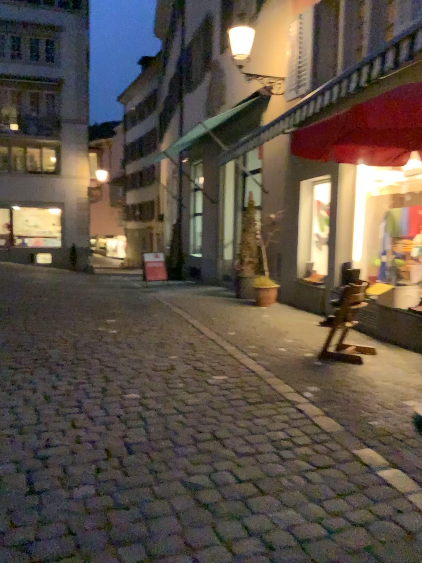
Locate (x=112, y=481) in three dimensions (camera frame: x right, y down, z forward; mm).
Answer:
(-501, 1054, 2402)

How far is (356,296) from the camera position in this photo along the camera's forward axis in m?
4.70

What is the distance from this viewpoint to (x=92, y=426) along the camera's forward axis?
10.0 feet

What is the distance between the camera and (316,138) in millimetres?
2908

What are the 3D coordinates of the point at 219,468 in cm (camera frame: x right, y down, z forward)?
(5, 105, 256)

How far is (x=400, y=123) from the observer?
2311mm

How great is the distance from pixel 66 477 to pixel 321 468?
1.37 meters

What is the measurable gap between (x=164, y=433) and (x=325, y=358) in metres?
2.21

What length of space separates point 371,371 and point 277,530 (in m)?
2.49

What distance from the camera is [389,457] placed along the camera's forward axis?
2707 millimetres

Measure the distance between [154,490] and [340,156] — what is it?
281 cm

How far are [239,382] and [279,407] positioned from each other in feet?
2.02

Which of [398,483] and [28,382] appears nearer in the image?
[398,483]

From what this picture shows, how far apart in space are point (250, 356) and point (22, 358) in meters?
2.25

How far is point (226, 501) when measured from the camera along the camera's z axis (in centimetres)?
225

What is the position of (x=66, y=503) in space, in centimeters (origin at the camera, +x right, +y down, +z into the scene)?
(-68, 107, 221)

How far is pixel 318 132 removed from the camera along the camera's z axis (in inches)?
114

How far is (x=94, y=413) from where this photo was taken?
10.8 feet

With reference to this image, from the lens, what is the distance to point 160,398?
143 inches
